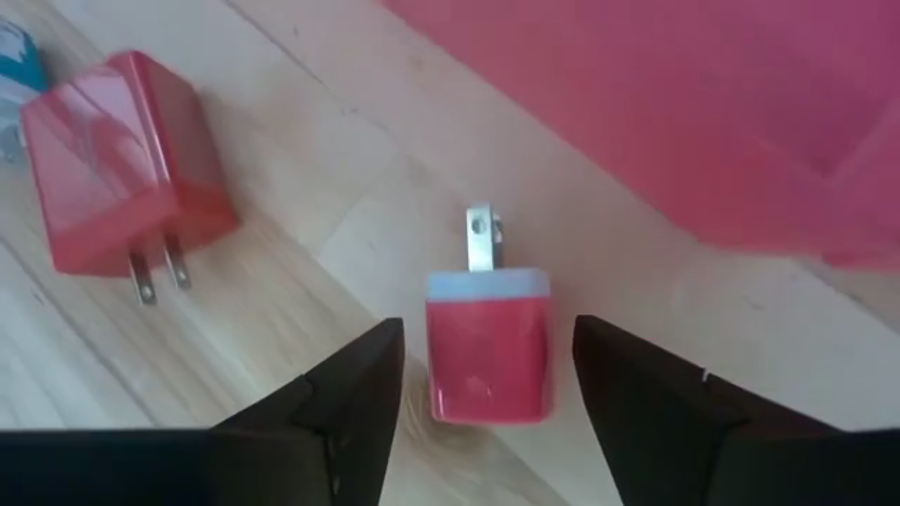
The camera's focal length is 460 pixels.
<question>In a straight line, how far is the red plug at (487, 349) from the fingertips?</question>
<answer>About 12 millimeters.</answer>
